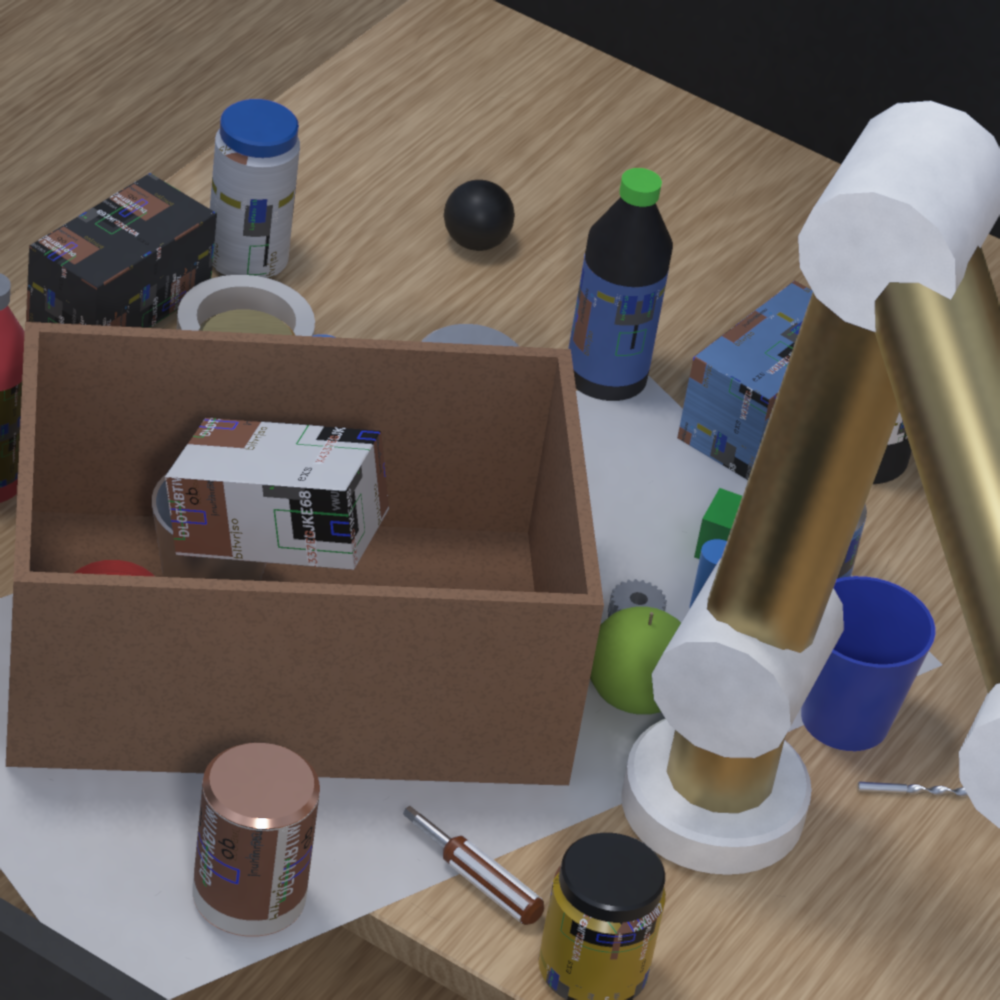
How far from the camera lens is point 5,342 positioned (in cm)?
249.9

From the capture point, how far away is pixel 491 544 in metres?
2.612

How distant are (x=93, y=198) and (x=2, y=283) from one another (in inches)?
54.93

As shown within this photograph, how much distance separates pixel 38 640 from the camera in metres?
2.318

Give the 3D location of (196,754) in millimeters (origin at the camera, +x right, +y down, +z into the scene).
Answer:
(-202, 170, 2399)

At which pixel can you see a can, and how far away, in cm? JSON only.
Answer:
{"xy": [255, 839], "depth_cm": 224.4}

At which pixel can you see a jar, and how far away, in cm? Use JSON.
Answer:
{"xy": [603, 919], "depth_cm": 224.1}

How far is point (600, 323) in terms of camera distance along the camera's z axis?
8.885ft

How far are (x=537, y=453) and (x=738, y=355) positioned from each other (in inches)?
7.89

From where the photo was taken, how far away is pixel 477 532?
262.0 cm

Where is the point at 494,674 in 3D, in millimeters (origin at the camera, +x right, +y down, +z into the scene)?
(-4, 115, 2368)

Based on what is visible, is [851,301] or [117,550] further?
[117,550]

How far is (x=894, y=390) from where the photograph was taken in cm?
207.9

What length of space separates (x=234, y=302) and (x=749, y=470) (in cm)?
42.0

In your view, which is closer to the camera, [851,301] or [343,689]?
[851,301]

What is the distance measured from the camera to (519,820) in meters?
2.415

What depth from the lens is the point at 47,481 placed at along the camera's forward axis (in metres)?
2.561

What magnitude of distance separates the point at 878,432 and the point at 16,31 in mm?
2121

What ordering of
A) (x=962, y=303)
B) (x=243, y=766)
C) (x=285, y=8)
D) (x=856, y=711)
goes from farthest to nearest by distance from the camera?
(x=285, y=8), (x=856, y=711), (x=243, y=766), (x=962, y=303)
